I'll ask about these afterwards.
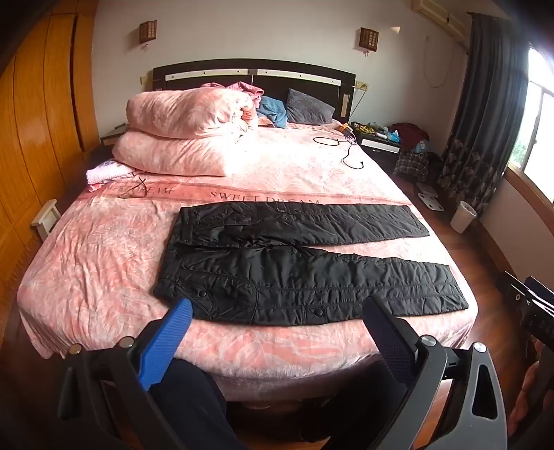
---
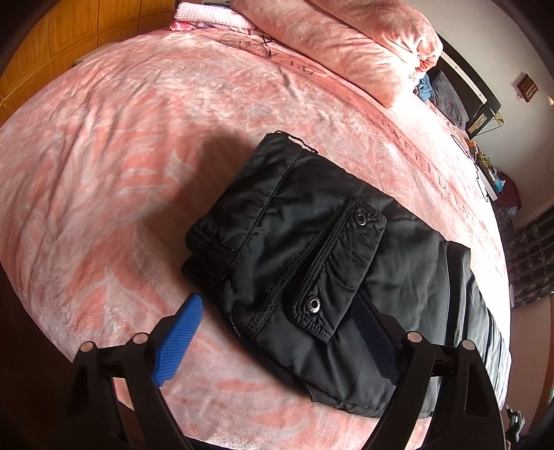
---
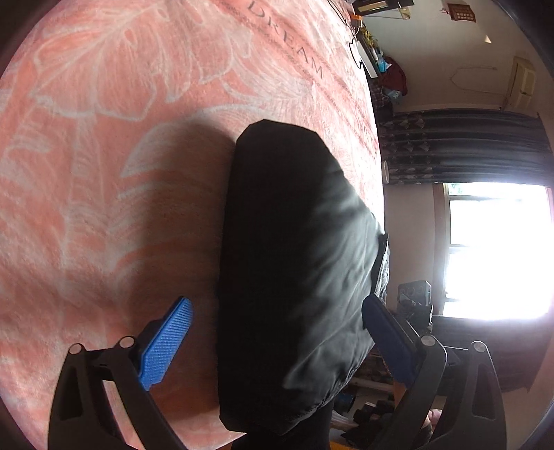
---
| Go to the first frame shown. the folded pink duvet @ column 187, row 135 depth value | 767 mm. |
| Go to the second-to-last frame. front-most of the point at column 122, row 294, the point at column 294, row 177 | The point at column 122, row 294. |
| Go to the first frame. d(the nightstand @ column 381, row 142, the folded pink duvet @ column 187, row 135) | 1746 mm. |
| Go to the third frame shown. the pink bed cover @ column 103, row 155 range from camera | 83 mm. |
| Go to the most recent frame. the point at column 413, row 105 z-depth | 1888 mm. |
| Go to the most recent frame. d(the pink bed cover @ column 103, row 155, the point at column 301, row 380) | 197 mm. |
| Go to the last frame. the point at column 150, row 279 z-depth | 110 mm. |
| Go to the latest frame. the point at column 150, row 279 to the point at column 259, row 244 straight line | 73 mm. |
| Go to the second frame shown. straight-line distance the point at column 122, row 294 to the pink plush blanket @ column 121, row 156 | 137 mm. |
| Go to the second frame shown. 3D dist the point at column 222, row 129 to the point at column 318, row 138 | 129 mm. |
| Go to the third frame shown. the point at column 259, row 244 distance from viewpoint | 132 mm. |
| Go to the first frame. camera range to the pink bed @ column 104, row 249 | 507 mm. |
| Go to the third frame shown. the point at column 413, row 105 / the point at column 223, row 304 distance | 3010 mm. |
